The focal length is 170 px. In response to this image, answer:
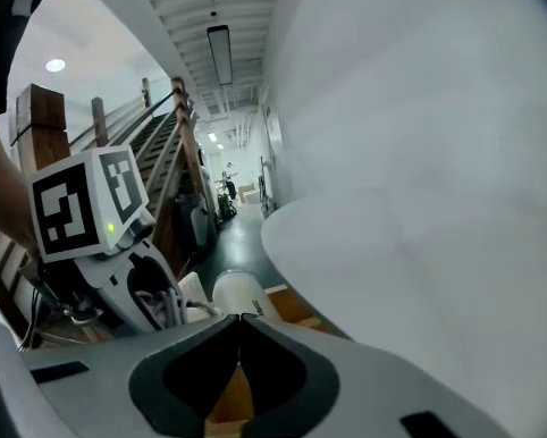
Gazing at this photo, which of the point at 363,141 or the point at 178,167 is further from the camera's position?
the point at 178,167

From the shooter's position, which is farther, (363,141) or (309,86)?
(309,86)

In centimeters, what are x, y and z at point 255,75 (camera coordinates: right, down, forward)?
(-22.3, -265.9, 262.4)

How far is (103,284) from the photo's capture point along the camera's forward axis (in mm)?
88

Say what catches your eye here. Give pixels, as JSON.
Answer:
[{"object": "dryer", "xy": [240, 296]}]

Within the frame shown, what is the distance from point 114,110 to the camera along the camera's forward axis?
210.4 cm

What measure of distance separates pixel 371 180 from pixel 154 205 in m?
1.73

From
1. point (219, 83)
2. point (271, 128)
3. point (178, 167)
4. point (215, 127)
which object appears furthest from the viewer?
point (215, 127)

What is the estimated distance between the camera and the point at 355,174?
104.3cm

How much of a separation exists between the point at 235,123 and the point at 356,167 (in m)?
3.99

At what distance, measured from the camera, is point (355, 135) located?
3.114 feet

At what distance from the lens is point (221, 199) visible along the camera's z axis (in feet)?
12.66

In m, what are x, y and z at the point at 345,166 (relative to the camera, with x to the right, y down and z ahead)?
(0.503, -0.362, 1.140)

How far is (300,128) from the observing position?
5.764 feet

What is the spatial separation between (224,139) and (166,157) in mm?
3181

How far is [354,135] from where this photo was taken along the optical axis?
0.96m

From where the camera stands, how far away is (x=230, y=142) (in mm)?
4304

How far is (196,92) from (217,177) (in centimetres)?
210.9
